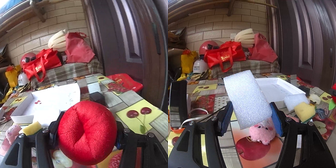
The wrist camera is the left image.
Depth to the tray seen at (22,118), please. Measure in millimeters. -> The camera sees the tray seen at (22,118) at a depth of 244 mm.
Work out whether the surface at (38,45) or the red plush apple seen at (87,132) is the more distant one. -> Looking at the surface at (38,45) and the red plush apple seen at (87,132), the one further back is the surface at (38,45).
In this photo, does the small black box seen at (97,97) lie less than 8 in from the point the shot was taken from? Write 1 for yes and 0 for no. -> 0
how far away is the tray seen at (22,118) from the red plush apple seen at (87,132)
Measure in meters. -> distance from the red plush apple seen at (87,132) to the tray seen at (22,118) is roughly 0.299 m
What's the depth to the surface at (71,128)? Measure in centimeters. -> The camera sees the surface at (71,128) at a depth of 7.4 cm.
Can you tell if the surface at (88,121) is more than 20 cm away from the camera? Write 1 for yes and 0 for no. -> 0
